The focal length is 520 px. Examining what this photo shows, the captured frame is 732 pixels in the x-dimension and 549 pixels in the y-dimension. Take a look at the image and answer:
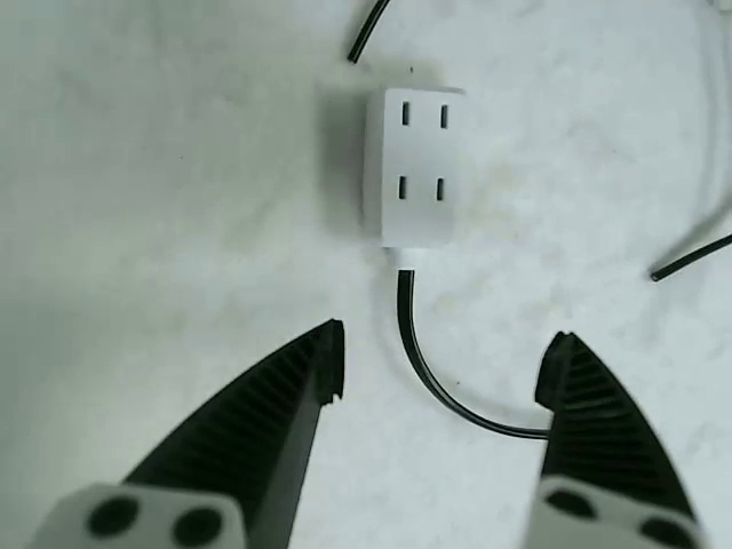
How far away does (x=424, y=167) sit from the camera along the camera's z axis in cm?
15.8

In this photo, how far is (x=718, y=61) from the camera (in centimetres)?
20.4

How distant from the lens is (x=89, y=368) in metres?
0.161

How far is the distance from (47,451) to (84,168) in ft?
0.285

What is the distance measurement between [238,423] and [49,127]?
11.4cm

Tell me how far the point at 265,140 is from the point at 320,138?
1.8cm

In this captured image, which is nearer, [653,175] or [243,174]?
[243,174]

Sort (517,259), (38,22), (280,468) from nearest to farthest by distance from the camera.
1. (280,468)
2. (38,22)
3. (517,259)

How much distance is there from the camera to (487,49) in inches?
7.18

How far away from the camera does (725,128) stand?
20.6 cm

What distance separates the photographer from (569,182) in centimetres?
19.3

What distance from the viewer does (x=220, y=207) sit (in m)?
0.166

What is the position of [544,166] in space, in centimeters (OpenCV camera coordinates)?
(6.7, -3.7, 19.0)

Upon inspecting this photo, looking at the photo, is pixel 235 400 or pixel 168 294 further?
pixel 168 294

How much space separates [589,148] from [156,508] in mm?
183

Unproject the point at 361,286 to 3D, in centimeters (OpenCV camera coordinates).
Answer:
(0.1, 0.6, 17.8)

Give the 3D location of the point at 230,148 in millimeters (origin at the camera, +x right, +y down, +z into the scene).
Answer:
(-41, -38, 165)

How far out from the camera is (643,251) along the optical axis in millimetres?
201

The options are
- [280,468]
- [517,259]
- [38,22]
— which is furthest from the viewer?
[517,259]

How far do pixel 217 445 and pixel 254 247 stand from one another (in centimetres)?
8.7

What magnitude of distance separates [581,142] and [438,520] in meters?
0.149

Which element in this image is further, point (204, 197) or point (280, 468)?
point (204, 197)

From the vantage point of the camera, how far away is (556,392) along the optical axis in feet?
0.351
